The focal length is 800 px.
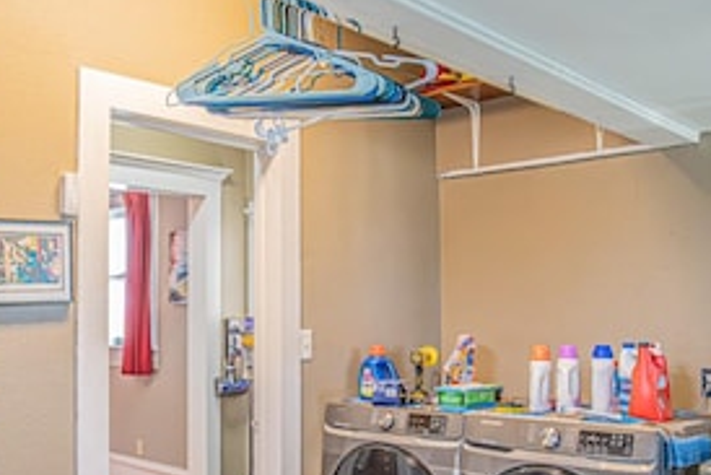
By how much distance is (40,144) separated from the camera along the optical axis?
241 centimetres

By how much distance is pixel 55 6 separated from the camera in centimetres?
250

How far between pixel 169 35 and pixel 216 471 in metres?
3.07

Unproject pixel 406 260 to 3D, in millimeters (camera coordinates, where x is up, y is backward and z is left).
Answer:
(-123, -3857, -221)

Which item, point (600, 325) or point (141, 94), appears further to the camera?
point (600, 325)

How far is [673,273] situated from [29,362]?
2.50 metres

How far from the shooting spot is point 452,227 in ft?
13.1

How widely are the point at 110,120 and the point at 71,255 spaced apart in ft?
1.57

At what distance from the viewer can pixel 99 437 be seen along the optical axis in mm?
2473

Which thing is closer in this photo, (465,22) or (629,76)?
(465,22)

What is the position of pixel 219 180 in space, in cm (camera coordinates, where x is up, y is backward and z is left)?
(36, -516, 90)

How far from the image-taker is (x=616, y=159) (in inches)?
140

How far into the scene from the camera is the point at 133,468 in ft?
19.1

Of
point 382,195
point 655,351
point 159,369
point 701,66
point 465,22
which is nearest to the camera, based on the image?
point 465,22

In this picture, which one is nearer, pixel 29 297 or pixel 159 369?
pixel 29 297

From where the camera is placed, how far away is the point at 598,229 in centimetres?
359

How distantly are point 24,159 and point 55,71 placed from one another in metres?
0.31

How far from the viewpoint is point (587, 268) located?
142 inches

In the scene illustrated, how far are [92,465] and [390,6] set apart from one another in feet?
5.40

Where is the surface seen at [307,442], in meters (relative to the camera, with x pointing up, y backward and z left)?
(-0.87, -3.29, 0.21)

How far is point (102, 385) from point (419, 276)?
183cm

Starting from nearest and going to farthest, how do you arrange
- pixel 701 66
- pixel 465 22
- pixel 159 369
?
pixel 465 22 → pixel 701 66 → pixel 159 369

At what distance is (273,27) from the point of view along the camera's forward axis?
2126 millimetres
